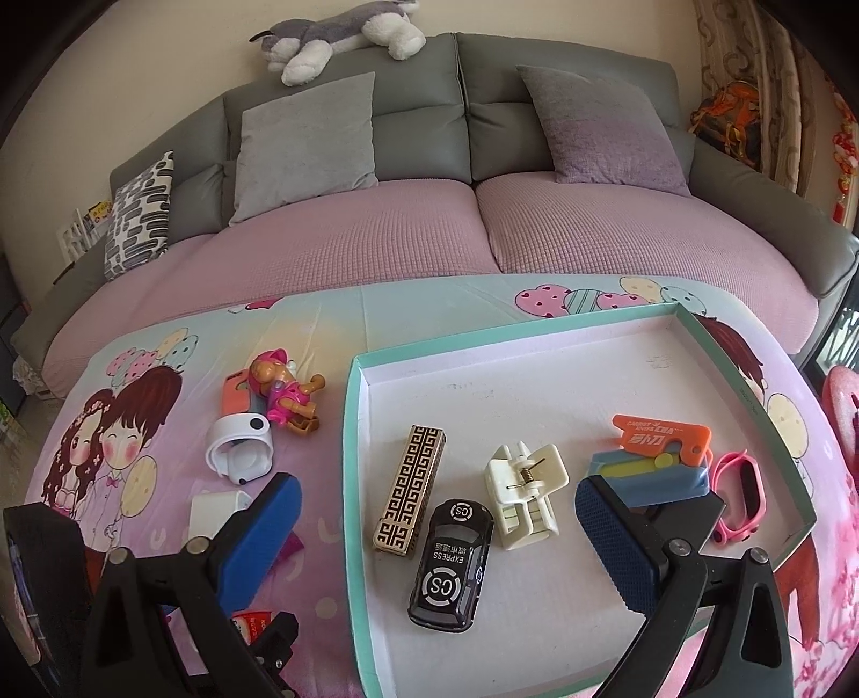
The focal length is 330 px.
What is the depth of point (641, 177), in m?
0.57
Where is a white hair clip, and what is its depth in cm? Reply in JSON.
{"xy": [526, 493], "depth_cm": 13.8}
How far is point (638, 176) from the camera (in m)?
0.57
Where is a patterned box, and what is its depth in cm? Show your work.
Position in the image: (410, 489)
Edge pixels: (392, 484), (429, 495)
Apparent span = √((429 - 392)² + (495 - 484)²) = 39 px
Real span ≈ 2.1 cm
Depth = focal length × real span / apparent span = 330 × 2.1 / 39 = 17.8 cm
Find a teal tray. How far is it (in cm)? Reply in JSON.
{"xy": [349, 429], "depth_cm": 19.6}
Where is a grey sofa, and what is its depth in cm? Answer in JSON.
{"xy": [461, 134], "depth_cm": 71.5}
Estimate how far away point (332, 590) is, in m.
0.15
